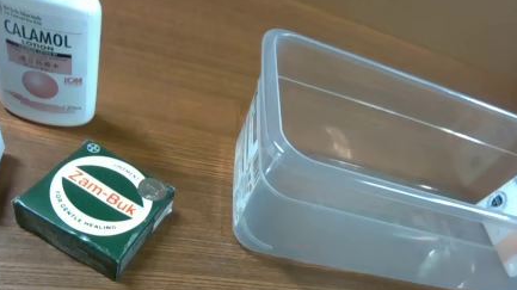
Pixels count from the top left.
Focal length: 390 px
<question>How far does the bottle at (39, 43) lie from the point of view of this shot, in cm? Digits only.</question>
<answer>22.1</answer>
<question>What width must the gripper clear to close on the tin at (94, 208), in cm? Digits only.</question>
<answer>6.6</answer>
<question>How far are the container at (379, 192) and the tin at (94, 208) from each other, in cm? Digits only.</question>
<answer>15.6</answer>
<question>For this image, determine the depth of the tin at (94, 208). Give it in cm. Digits only.</question>
<answer>21.6</answer>
